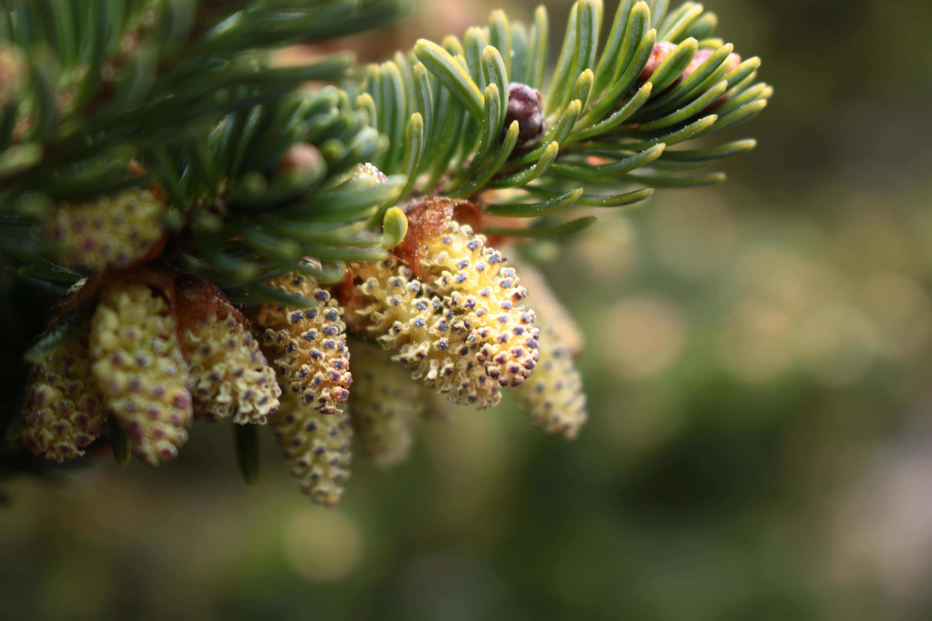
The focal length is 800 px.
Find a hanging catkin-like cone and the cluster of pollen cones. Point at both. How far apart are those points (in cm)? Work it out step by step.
Hanging catkin-like cone: at (141, 368), depth ≈ 5.3 cm
Cluster of pollen cones: at (295, 348), depth ≈ 5.9 cm
Difference in the image plane ≈ 0.9 cm
Depth difference = 5.9 - 5.3 = 0.6 cm
Straight-line distance = √(difference in the image plane² + depth difference²) = √(0.9² + 0.6²) = 1.1 cm
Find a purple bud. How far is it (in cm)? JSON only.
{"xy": [525, 114], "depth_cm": 6.8}
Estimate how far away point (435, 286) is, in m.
0.07
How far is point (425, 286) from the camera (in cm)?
6.5
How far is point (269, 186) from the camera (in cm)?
5.2
